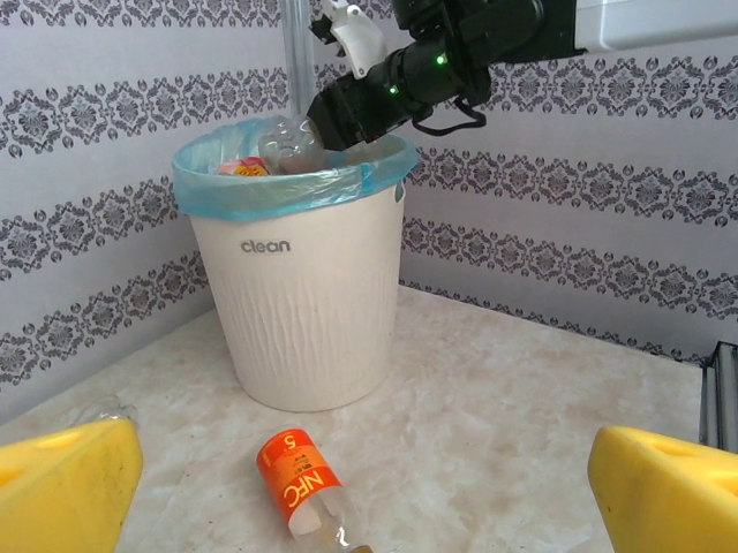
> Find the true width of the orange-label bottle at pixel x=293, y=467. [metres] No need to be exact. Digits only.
0.06
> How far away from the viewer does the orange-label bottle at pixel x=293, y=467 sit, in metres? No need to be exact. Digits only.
0.41
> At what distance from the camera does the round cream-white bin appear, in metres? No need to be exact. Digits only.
0.45
